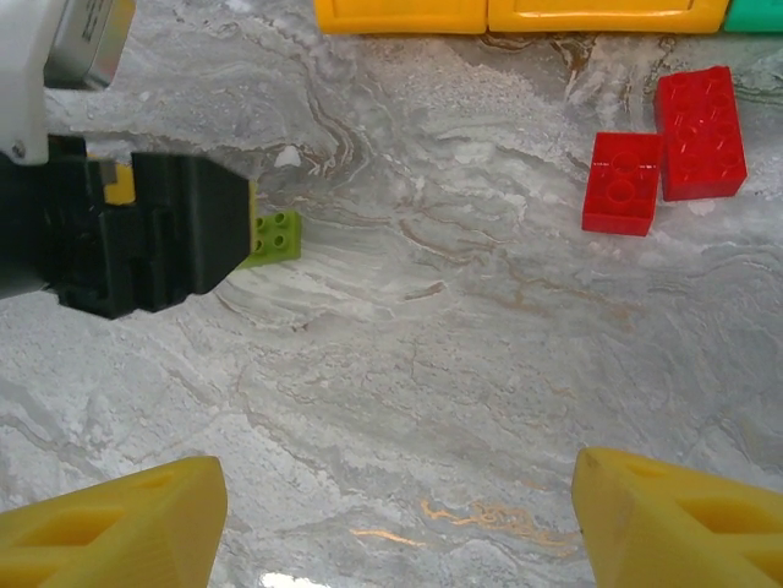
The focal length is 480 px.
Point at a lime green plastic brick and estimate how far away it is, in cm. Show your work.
Pixel: (278, 232)
Endpoints: (270, 216), (270, 263)
Size in the image = 263 - 216 = 47 px
Real size ~ 3.1 cm
Depth = focal length * real size / size in the image = 480 * 3.1 / 47 = 31.7 cm
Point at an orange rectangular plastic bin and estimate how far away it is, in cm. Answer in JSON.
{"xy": [357, 17], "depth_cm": 30.6}
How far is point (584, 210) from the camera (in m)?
0.238
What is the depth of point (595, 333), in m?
0.239
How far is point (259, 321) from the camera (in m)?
0.307
